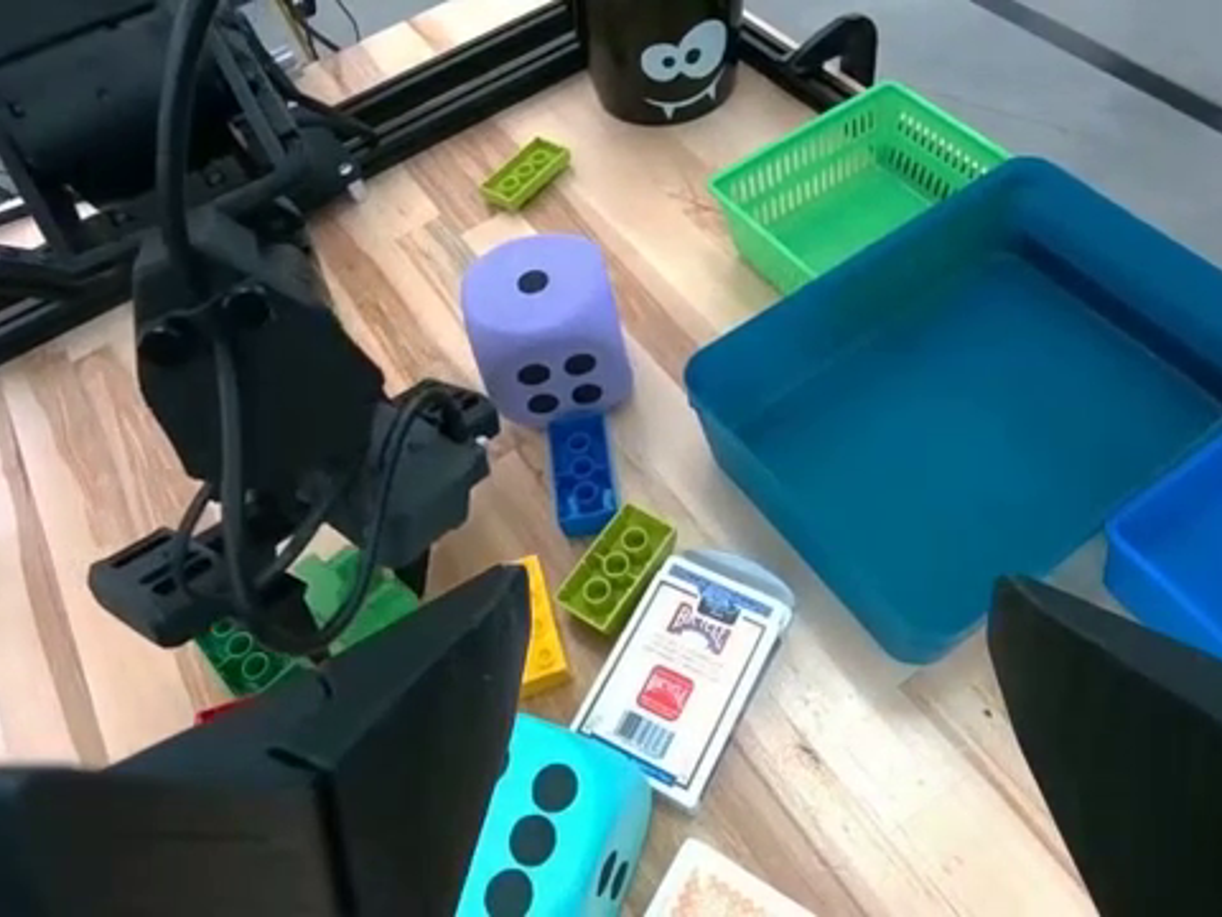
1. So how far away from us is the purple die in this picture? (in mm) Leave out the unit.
432
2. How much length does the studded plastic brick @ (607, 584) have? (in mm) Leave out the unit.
63
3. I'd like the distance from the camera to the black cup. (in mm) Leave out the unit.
563
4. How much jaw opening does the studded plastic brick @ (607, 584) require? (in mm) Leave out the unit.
35
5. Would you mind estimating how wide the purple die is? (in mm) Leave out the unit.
78
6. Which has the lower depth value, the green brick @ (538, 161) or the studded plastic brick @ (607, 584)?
studded plastic brick
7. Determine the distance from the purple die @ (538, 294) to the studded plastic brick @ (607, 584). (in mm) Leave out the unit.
154
